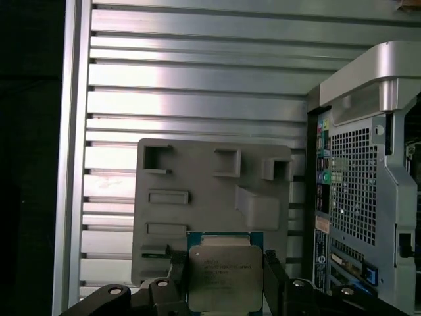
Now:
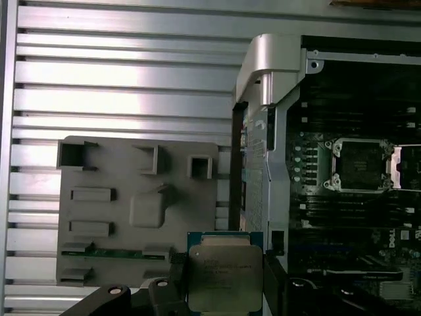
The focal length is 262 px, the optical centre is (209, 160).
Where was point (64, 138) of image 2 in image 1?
[139, 141]
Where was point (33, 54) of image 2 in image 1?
[106, 57]
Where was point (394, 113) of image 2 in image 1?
out of view
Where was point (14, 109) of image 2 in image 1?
[87, 112]
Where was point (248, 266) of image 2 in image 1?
moved
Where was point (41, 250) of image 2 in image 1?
[115, 252]
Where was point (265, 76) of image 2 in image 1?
[386, 82]
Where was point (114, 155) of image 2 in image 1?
[188, 158]
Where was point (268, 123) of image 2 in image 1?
[386, 128]
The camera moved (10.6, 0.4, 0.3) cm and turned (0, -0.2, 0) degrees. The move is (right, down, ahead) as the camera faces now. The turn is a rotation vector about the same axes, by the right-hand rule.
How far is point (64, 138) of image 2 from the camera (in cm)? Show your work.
Match in image 1: (139, 141)
Lens distortion: small
Without the rotation = (139, 141) rotated by (0, 0.2, 0) degrees = (140, 141)
Shift in x = 140 - 64 = 76 px
Pixels from centre = 140 - 209 = -69 px
Depth = (focal length * move right - pixels from centre * move ahead) / shift = (262 * 10.6 - (-69) * 0.3) / 76 = (2777.2 - (-20.7)) / 76 = 2797.9 / 76 = 36.8 cm
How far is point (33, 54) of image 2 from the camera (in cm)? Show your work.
Match in image 1: (106, 57)
Lens distortion: small
Without the rotation = (106, 57) rotated by (0, 0.2, 0) degrees = (107, 57)
Shift in x = 107 - 33 = 74 px
Pixels from centre = 107 - 209 = -102 px
Depth = (focal length * move right - pixels from centre * move ahead) / shift = (262 * 10.6 - (-102) * 0.3) / 74 = (2777.2 - (-30.6)) / 74 = 2807.8 / 74 = 37.9 cm
